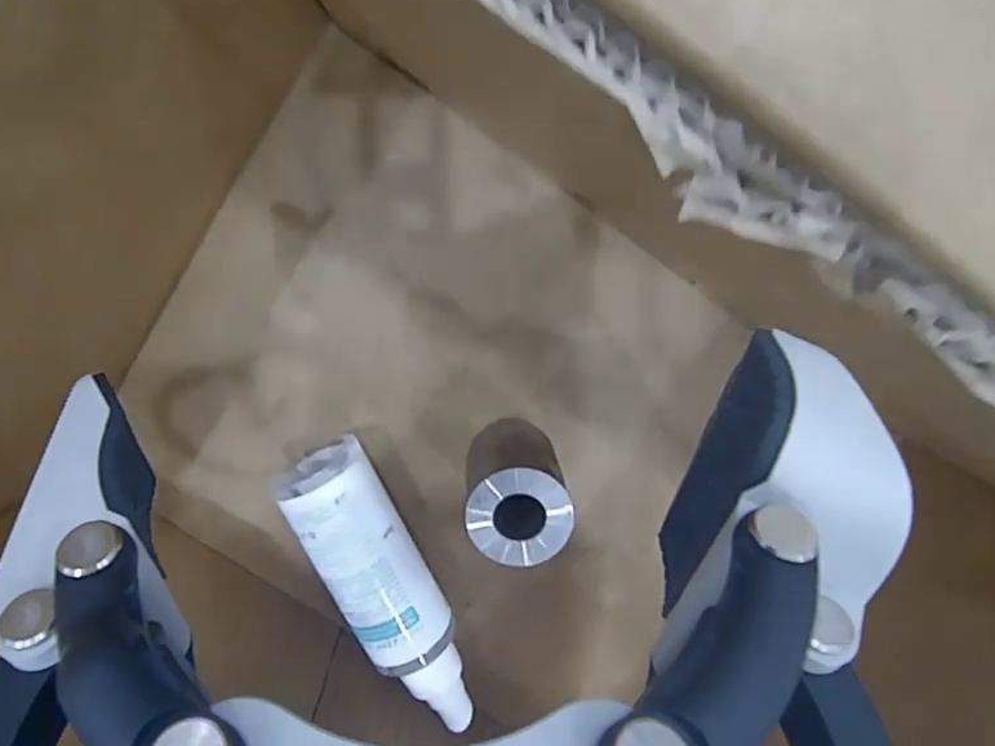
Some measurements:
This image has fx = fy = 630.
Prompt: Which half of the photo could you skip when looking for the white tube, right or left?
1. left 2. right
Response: 2

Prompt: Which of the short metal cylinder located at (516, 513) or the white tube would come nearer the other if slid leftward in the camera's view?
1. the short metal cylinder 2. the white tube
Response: 1

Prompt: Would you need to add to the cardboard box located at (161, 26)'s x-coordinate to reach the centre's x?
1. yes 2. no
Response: 1

